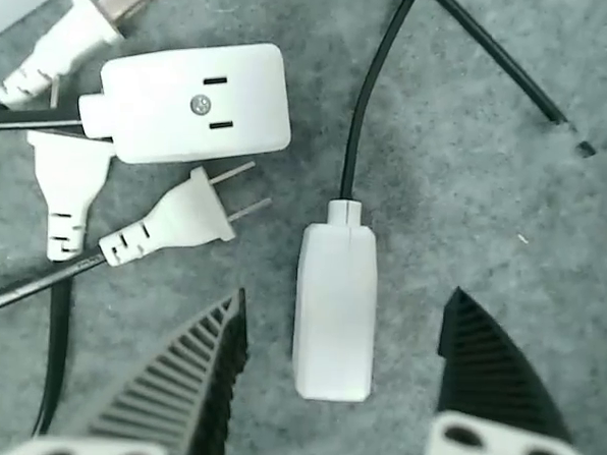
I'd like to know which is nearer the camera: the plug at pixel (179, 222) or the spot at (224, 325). It looks like the spot at (224, 325) is nearer.
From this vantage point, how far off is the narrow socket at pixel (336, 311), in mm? Approximately 134 mm.
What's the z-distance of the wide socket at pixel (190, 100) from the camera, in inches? Depth: 5.1 in.
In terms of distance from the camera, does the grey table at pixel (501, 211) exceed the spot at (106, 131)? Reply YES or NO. YES.
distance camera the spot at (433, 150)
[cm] About 16.1 cm.
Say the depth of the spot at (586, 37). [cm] 16.9 cm from the camera.
